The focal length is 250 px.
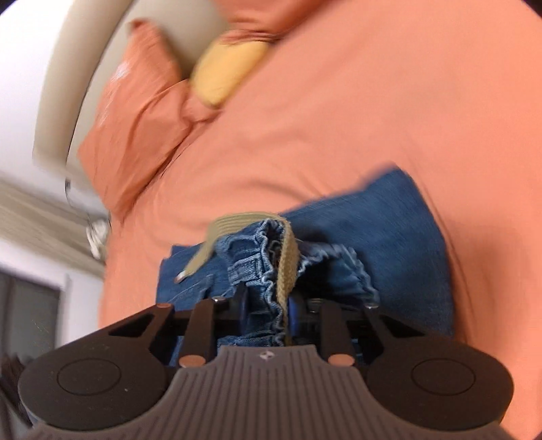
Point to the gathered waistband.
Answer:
(268, 271)

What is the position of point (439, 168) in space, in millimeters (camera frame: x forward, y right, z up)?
(157, 131, 47)

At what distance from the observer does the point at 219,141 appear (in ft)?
1.432

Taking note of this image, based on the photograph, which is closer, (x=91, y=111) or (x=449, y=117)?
(x=449, y=117)

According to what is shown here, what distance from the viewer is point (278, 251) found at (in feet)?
0.439

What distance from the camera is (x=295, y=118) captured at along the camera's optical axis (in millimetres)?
296

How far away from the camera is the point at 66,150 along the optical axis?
0.877 meters

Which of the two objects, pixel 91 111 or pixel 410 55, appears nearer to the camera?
pixel 410 55

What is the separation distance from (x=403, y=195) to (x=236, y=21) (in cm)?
52.4

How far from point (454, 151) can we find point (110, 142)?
30.66 inches

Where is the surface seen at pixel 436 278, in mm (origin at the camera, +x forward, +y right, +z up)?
(135, 109, -32)

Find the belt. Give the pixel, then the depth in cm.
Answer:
(288, 267), 12.6 cm

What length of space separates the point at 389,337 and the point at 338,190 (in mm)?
174

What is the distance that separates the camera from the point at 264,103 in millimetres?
365

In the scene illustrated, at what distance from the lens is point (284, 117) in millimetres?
314

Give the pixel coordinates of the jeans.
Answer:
(390,237)

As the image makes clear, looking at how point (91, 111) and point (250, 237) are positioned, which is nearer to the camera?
point (250, 237)

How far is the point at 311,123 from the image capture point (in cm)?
27.4

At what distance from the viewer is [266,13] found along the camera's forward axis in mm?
359

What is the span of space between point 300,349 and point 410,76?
26.2 centimetres
